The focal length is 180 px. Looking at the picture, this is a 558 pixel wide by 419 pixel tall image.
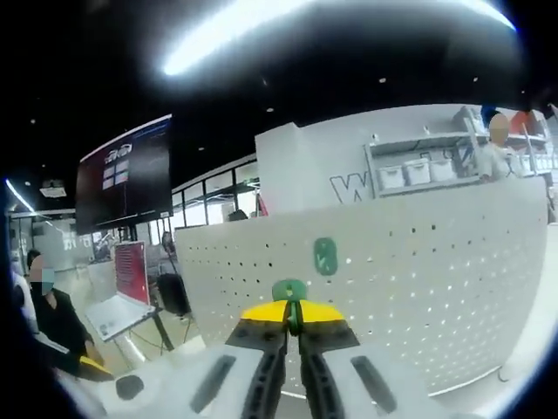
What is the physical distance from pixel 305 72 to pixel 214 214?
12.549ft

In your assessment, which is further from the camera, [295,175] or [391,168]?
[295,175]

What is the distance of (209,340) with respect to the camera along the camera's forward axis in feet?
1.066

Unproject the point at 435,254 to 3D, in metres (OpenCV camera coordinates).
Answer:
(0.161, 0.044, 0.155)

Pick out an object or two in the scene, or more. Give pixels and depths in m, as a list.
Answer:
- green hook (289, 290): 0.122 m
- mounted hook (324, 256): 0.209 m

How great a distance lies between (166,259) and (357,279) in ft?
10.788

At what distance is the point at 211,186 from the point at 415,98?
481.3 centimetres

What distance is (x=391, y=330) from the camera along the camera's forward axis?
0.575 feet

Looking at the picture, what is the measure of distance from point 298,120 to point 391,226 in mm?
3012

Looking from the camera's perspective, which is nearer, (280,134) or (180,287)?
(180,287)

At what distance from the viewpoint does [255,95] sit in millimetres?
2043

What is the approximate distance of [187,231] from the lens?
1.046 feet

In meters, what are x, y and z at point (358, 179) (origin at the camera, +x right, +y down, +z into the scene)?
(0.995, -0.510, 2.531)

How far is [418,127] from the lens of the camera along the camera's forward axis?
6.705ft

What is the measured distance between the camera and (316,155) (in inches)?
108.90

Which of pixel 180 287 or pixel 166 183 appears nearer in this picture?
pixel 166 183

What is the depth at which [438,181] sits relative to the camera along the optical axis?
1518 mm

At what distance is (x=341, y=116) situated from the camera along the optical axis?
8.567 feet
